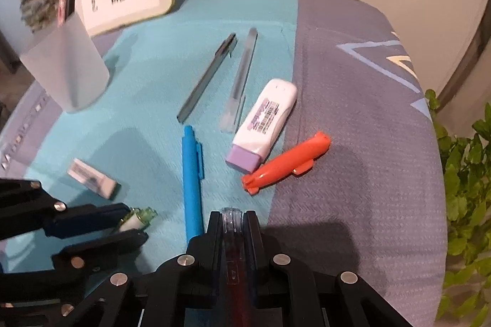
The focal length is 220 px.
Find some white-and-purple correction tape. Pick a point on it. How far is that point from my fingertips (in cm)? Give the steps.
Where the fingertips would meet: pixel (233, 221), depth ≈ 12.9 cm
White-and-purple correction tape: pixel (264, 126), depth ≈ 14.4 cm
Ahead = object depth − fingertip depth = 14.4 − 12.9 = 1.5 cm
Right of the fingertips ≈ 2.1 cm
Down from the fingertips ≈ -5.9 cm
Total distance = √(ahead² + right² + down²) = √(1.5² + 2.1² + (-5.9)²) = 6.4 cm
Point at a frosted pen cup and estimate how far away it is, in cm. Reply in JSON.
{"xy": [64, 65], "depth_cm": 14.9}
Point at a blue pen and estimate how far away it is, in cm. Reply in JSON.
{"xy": [192, 181], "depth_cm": 13.9}
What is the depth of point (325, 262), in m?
0.112
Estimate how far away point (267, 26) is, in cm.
23.0
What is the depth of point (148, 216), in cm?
13.2
